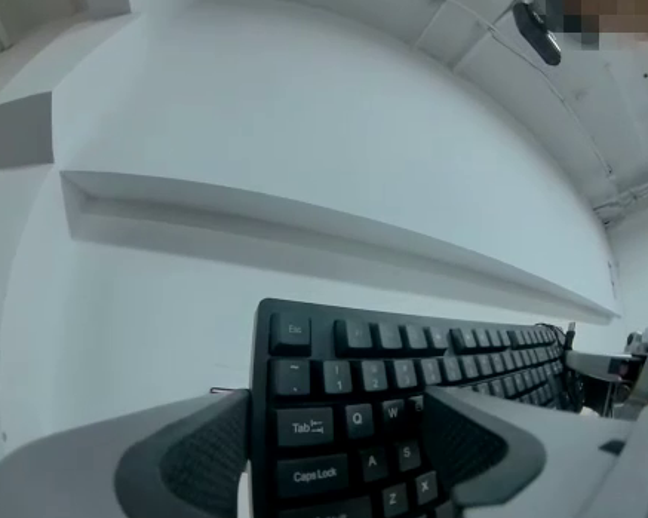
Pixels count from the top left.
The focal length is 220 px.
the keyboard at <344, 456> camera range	3.2 inches
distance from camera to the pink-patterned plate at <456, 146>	not found
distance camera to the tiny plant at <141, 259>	tiny plant not found
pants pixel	not in the image
